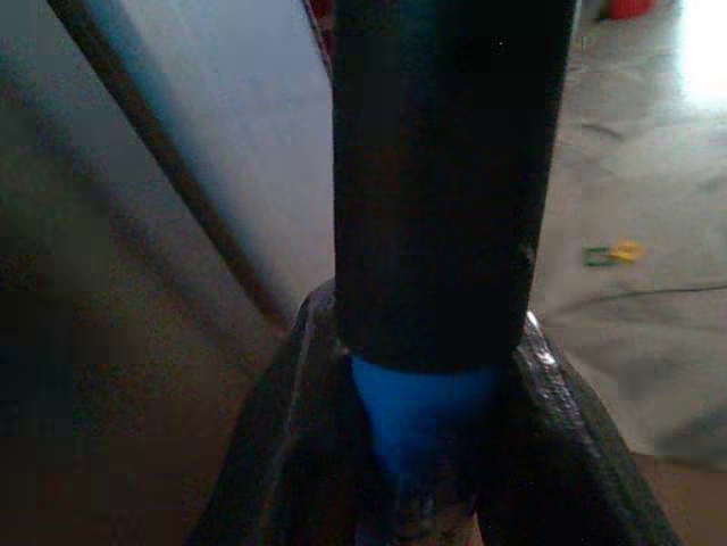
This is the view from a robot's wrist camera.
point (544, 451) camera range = 5.8 cm
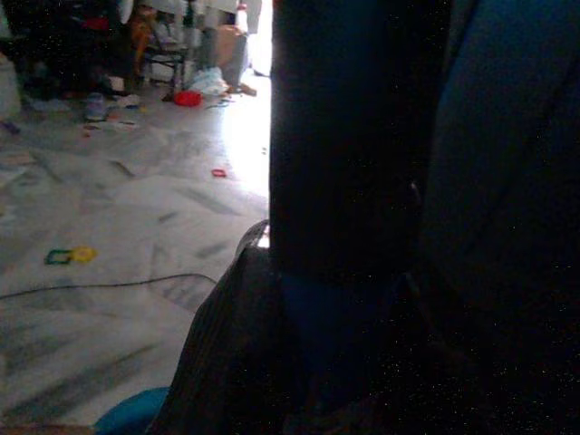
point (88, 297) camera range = 110.6 cm
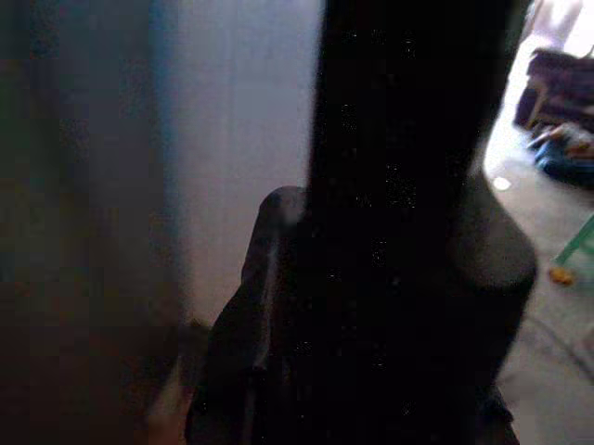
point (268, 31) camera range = 55.7 cm
